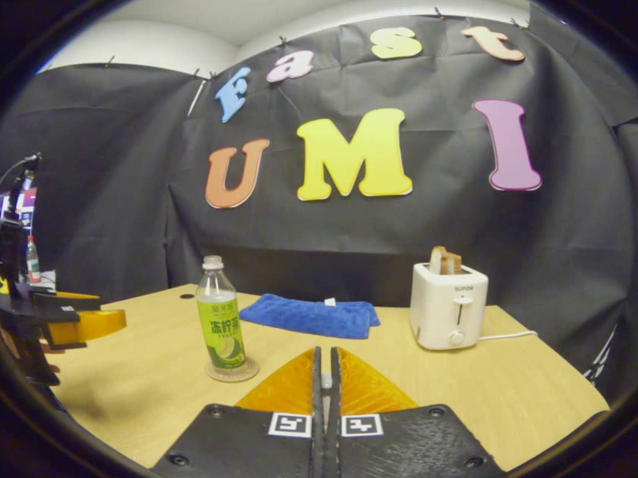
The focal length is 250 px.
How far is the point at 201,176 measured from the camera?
3.478 feet

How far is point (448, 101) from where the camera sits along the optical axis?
562 mm

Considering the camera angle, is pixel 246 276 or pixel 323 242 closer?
pixel 323 242

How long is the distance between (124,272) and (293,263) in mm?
868

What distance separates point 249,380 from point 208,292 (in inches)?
6.50

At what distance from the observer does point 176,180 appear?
3.635ft

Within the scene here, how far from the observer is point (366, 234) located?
2.276 feet

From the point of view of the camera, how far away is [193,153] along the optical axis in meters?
1.117

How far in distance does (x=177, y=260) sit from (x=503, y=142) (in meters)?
1.364

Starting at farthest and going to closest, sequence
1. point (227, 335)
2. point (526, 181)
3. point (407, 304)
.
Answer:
1. point (407, 304)
2. point (526, 181)
3. point (227, 335)

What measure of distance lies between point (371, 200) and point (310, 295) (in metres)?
0.390

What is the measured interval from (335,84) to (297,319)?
91.1 cm

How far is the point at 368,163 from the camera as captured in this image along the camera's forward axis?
2.273 ft

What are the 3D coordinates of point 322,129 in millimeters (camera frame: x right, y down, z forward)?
(9, -429, 775)

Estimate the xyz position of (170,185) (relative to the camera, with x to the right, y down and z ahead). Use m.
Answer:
(-0.783, -0.339, 1.118)

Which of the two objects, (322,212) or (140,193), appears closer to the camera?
(322,212)

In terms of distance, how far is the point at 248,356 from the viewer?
15.12 inches

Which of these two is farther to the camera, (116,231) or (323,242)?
(116,231)

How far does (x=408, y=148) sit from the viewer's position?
2.072 ft

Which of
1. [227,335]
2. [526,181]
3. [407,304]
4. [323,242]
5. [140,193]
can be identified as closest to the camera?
[227,335]

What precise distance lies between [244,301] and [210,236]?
38.1cm

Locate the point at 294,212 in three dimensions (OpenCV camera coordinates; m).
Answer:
(-0.080, -0.099, 0.806)

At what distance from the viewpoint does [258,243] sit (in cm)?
86.0
